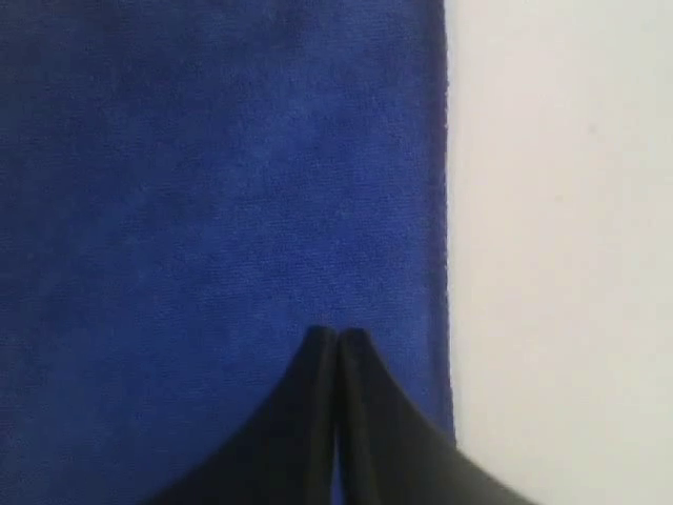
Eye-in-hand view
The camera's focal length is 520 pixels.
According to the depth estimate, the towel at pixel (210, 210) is 17.1cm from the camera.
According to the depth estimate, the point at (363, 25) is 16.3cm from the camera.
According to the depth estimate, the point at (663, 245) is 17.5cm from the camera.
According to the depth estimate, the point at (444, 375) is 18.0cm from the camera.
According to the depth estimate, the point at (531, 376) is 18.1cm from the camera.
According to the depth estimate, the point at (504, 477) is 18.5cm from the camera.
